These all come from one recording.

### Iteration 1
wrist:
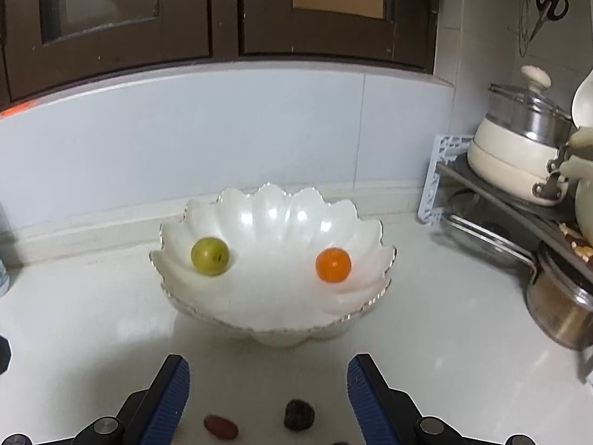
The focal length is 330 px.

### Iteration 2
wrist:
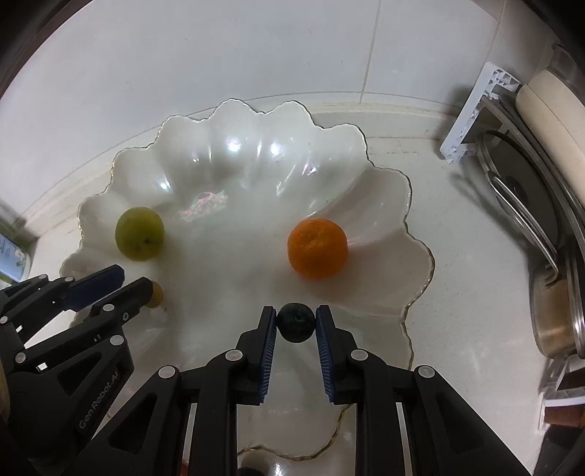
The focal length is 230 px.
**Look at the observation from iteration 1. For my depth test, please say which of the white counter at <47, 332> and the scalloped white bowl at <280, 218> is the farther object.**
That would be the scalloped white bowl.

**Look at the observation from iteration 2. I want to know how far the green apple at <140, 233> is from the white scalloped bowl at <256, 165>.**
That's roughly 12.5 cm.

